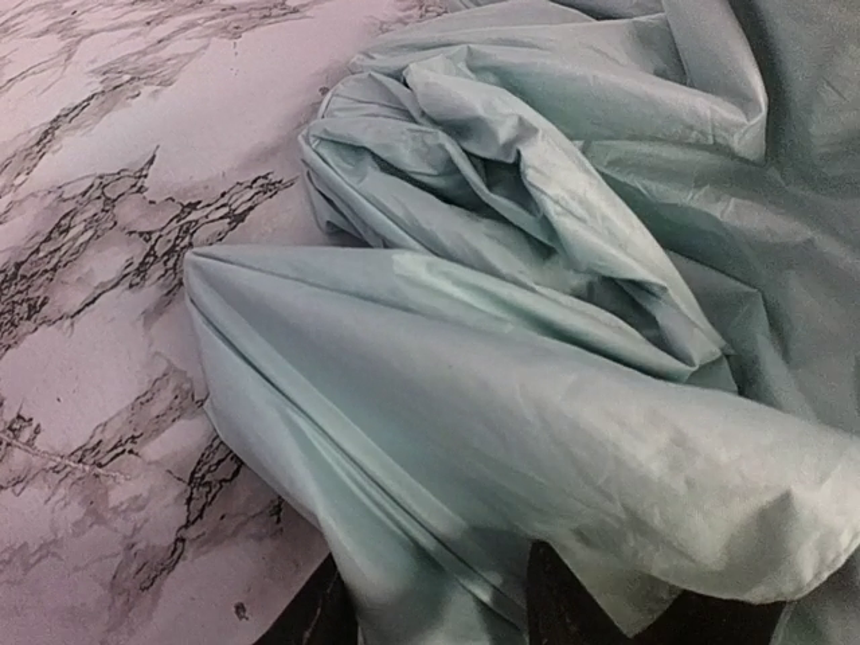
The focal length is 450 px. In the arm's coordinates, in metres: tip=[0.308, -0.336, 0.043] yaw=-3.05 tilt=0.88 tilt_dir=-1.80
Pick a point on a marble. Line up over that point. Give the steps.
Marble: pixel (94, 269)
Going straight down, the gripper lands at: (433, 564)
Error right in the picture ~ -0.108 m
Error up in the picture ~ 0.080 m
Picture right, in the arm's axes = (cos(yaw), sin(yaw)) = (cos(-3.05), sin(-3.05)) = (-0.996, -0.091)
Picture up, in the arm's axes = (-sin(yaw), cos(yaw)) = (0.091, -0.996)
Move = error right * picture right + error up * picture up = -0.108 * (-0.996, -0.091) + 0.080 * (0.091, -0.996) = (0.115, -0.070) m
New position = tip + move = (0.308, -0.336) + (0.115, -0.070) = (0.423, -0.406) m
Length of the move = sqrt(0.115**2 + (-0.070)**2) = 0.135 m
Lined up before the move (within 0.02 m)? 0.135 >= 0.02, so no
